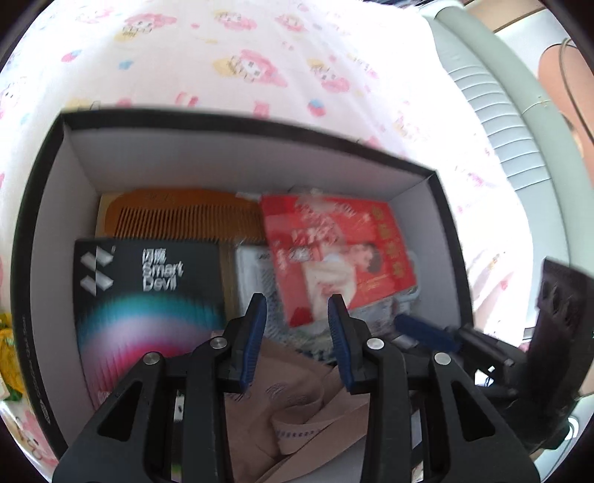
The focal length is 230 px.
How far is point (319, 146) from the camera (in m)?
0.131
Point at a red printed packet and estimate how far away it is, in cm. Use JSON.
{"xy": [330, 245], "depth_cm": 18.0}
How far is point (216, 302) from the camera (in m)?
0.132
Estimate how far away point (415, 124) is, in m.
0.399
